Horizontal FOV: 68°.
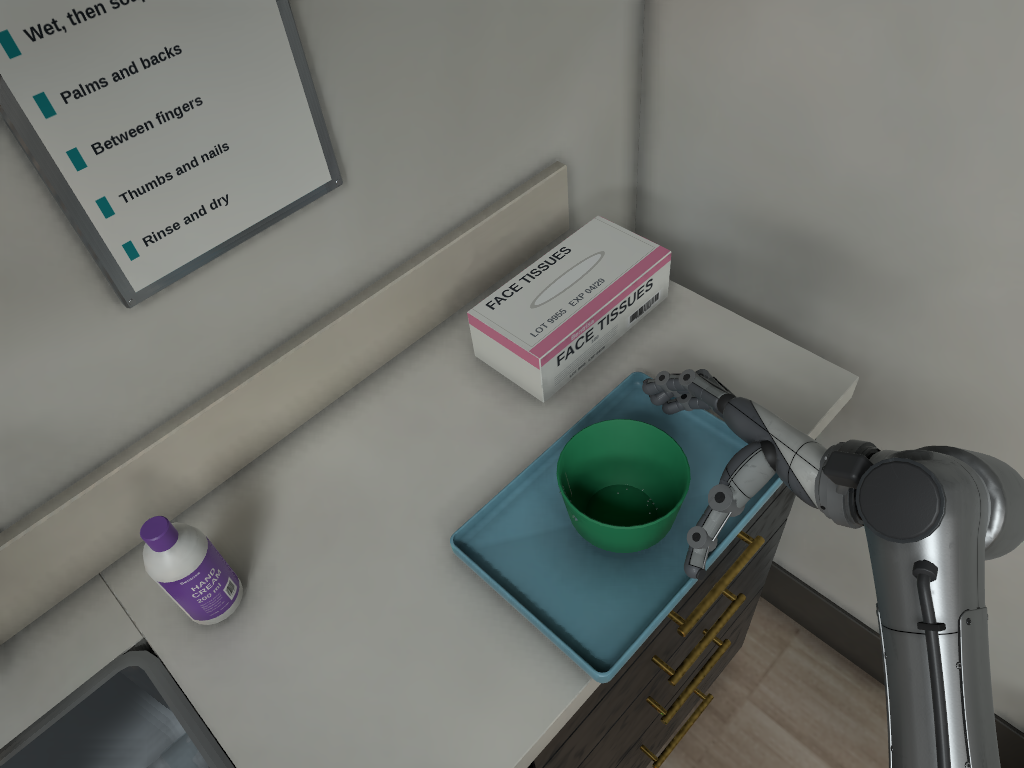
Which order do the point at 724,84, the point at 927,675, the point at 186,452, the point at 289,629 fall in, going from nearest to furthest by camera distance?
the point at 927,675, the point at 289,629, the point at 186,452, the point at 724,84

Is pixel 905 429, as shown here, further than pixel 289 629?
Yes

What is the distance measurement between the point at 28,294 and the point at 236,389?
0.207 meters

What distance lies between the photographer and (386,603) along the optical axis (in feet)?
2.238

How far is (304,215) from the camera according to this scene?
71.5cm

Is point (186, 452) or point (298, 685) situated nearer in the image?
point (298, 685)

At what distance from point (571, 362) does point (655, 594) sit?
0.268m

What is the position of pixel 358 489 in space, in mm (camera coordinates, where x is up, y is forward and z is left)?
(-107, 767, 156)

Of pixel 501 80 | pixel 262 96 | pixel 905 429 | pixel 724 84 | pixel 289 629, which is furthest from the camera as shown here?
pixel 905 429

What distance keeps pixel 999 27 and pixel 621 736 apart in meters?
0.868

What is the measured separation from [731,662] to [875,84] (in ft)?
3.593

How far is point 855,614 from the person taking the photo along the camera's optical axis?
53.53 inches

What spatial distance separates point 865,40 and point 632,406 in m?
0.436

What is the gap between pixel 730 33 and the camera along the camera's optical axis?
0.860 meters

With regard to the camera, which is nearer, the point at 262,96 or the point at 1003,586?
the point at 262,96

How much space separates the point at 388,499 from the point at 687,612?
37.6cm

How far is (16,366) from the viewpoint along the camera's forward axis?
590 millimetres

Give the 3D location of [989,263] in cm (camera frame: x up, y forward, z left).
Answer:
(12.8, 80.2, -50.8)

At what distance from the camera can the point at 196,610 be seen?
0.657 m

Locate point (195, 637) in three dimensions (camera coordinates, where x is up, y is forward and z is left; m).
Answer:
(-0.228, 0.677, 0.284)

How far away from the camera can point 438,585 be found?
68.9 cm

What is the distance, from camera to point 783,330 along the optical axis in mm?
1074

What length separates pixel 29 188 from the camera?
0.534 metres
